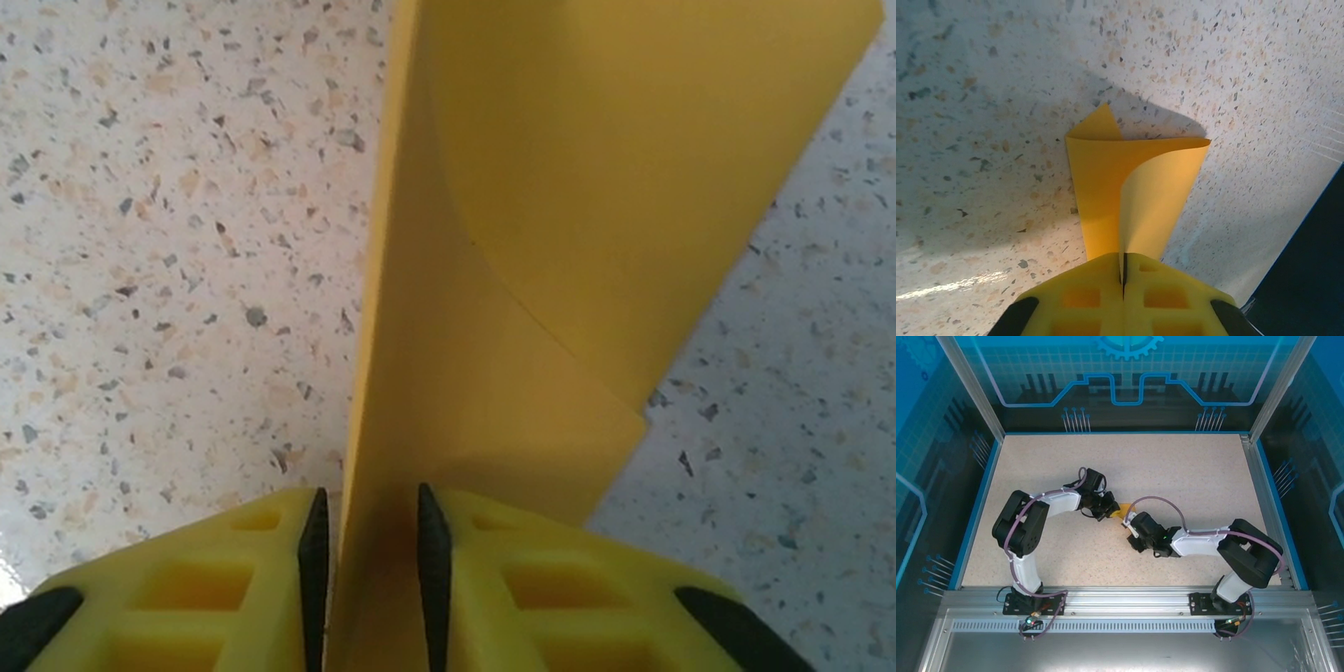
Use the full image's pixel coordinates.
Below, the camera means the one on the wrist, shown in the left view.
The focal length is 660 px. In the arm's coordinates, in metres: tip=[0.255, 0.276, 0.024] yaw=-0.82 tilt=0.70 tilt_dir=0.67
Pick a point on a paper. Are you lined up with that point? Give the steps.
Paper: at (563, 172)
Going straight down, the gripper lands at: (369, 510)
Error right in the picture ≈ 0.038 m
Error up in the picture ≈ 0.059 m
Picture right, in the arm's axes = (cos(yaw), sin(yaw)) = (cos(-0.82), sin(-0.82)) = (0.682, -0.731)
Picture up, in the arm's axes = (-sin(yaw), cos(yaw)) = (0.731, 0.682)
Move = error right × picture right + error up × picture up = 0.038 × (0.682, -0.731) + 0.059 × (0.731, 0.682) = (0.069, 0.012) m
Target = tip + move = (0.255, 0.276) + (0.069, 0.012) = (0.324, 0.288) m
Distance to move = √(0.069² + 0.012²) = 0.070 m
Lined up (within 0.02 m)? 0.070 ≥ 0.02, so no
